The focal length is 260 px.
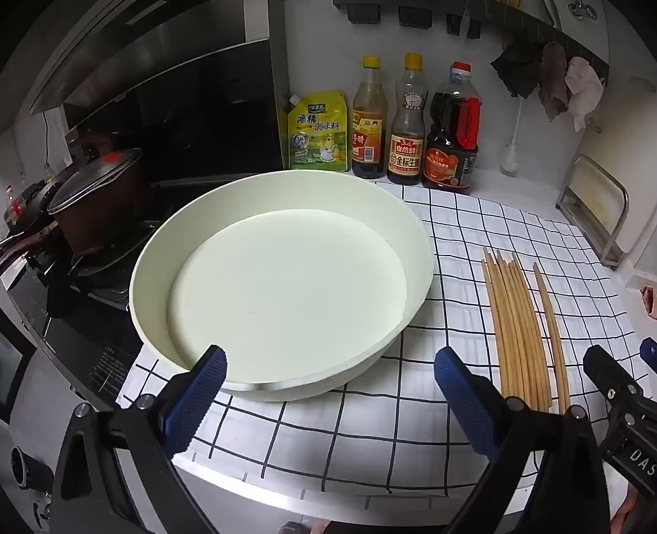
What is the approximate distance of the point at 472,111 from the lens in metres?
0.318

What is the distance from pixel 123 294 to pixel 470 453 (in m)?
0.440

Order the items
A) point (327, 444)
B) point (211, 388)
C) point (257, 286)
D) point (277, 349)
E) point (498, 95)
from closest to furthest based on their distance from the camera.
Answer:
point (211, 388)
point (327, 444)
point (277, 349)
point (257, 286)
point (498, 95)

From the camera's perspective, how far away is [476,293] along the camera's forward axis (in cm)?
27.0

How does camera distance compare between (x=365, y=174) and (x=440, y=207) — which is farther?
(x=365, y=174)

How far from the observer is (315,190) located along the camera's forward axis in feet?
1.109

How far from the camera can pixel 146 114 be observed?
43.3 cm

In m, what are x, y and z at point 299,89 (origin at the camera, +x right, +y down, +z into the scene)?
(-0.060, -0.368, 0.447)

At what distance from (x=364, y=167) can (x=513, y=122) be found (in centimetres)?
34.7

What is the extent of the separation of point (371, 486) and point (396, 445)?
3.9cm

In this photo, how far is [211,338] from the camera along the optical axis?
21.1cm

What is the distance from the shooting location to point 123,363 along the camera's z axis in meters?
0.211

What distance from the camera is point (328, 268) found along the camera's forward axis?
10.75 inches

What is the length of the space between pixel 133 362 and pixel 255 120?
45.3 cm

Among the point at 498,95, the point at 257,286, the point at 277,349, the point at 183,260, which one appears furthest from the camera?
the point at 498,95

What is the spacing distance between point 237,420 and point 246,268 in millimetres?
159

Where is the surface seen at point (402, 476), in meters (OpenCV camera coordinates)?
(0.054, 0.153, 0.138)

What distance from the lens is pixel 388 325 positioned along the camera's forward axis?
0.220 meters

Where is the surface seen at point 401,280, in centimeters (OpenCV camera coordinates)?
(7.4, 1.3, 25.8)

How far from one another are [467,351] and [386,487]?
148mm

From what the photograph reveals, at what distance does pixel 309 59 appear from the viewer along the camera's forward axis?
0.397 meters

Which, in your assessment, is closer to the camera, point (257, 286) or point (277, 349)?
point (277, 349)

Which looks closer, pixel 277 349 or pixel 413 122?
pixel 277 349
